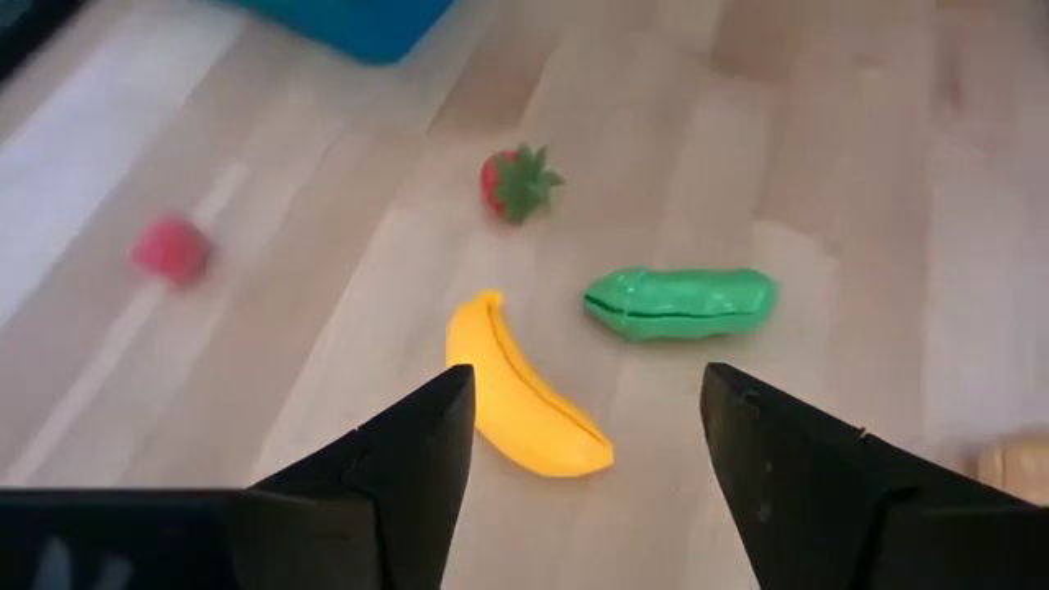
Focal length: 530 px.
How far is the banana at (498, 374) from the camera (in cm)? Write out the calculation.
Physical size ≈ 8.6 cm
Opposite edges: (453, 314), (575, 478)
Size in the image = √((575 − 453)² + (478 − 314)²) = 204 px
Depth = focal length × physical size / size in the image = 530 × 8.6 / 204 = 22.3 cm
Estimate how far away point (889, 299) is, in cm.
27.1
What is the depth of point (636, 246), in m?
0.28
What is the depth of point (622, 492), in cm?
22.5
